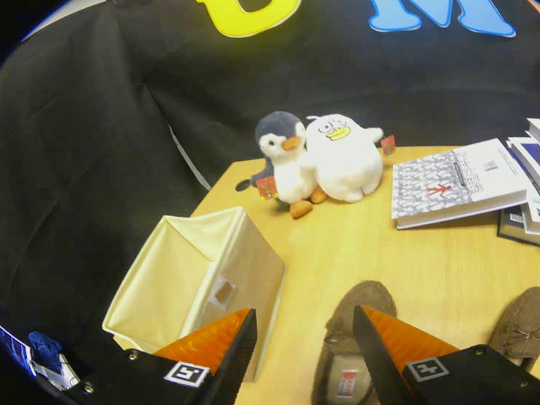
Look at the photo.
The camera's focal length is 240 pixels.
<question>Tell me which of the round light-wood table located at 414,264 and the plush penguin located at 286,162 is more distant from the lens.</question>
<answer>plush penguin</answer>
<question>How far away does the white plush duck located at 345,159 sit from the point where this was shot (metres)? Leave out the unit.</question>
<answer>0.430</answer>
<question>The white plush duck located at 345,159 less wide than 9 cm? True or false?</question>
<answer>False</answer>
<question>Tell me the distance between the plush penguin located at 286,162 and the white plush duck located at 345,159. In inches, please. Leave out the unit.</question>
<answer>4.5</answer>
